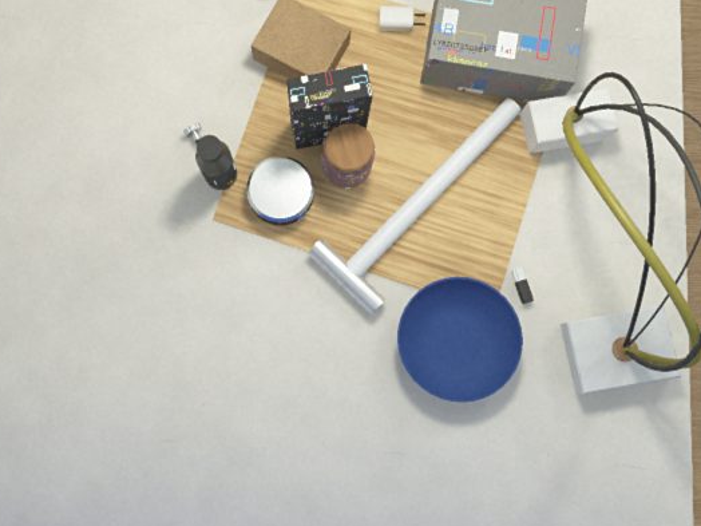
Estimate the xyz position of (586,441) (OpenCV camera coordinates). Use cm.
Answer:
(28.6, 21.6, 115.5)

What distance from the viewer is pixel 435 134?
1.199 metres

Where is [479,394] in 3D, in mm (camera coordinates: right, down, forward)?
(154, 157, 1126)

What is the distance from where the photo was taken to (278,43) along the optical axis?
3.786 ft

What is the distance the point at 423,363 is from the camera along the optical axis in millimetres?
1148

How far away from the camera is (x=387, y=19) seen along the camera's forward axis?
1.192 m

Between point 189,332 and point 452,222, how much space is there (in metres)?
0.363

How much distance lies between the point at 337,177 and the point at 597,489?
0.490 m

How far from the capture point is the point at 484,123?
1181 mm

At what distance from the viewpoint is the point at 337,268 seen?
1143mm

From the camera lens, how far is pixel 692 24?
191.5 cm

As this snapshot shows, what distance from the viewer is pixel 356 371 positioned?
115.5cm

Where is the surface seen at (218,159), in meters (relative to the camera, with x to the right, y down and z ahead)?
(-0.154, -0.120, 1.065)

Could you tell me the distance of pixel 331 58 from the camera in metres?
1.154
